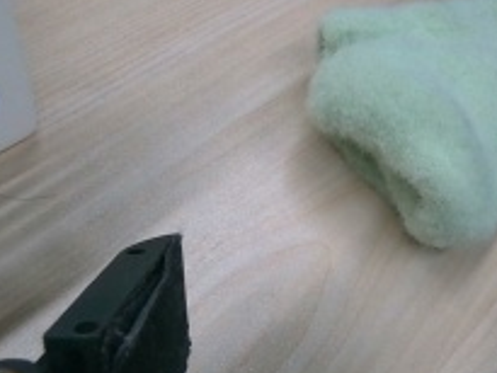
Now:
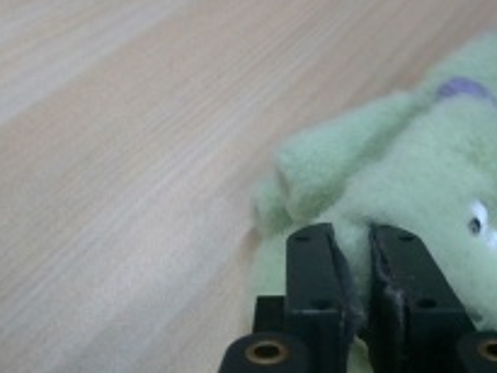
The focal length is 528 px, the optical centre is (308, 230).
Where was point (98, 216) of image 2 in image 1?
[175, 40]
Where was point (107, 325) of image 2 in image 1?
[173, 119]
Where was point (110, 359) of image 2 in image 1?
[172, 144]
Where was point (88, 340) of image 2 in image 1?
[156, 127]
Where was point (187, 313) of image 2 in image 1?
[243, 124]
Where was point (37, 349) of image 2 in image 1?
[113, 125]
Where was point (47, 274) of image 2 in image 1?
[127, 74]
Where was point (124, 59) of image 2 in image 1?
out of view
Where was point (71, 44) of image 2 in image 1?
out of view
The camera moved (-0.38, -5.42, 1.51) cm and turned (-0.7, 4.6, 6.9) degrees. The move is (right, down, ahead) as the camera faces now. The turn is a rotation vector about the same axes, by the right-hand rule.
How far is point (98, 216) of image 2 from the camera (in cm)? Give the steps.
Same point in image 1: (175, 40)
Lens distortion: small
Corrected for the turn = (175, 40) rotated by (0.7, -4.6, -6.9) degrees = (105, 48)
Shift in y = 48 − 216 = -168 px
Pixels from centre = 48 − 230 = -182 px
Depth = (focal length × move down − pixels from centre × move ahead) / shift = (528 × (-5.42) − (-182) × 1.51) / (-168) = (-2861.76 − (-274.82)) / (-168) = -2586.94 / (-168) = 15.4 cm
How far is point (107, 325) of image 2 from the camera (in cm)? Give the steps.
Same point in image 1: (173, 119)
Lens distortion: small
Corrected for the turn = (173, 119) rotated by (0.7, -4.6, -6.9) degrees = (113, 129)
Shift in y = 129 − 325 = -196 px
Pixels from centre = 129 − 230 = -101 px
Depth = (focal length × move down − pixels from centre × move ahead) / shift = (528 × (-5.42) − (-101) × 1.51) / (-196) = (-2861.76 − (-152.51)) / (-196) = -2709.25 / (-196) = 13.8 cm
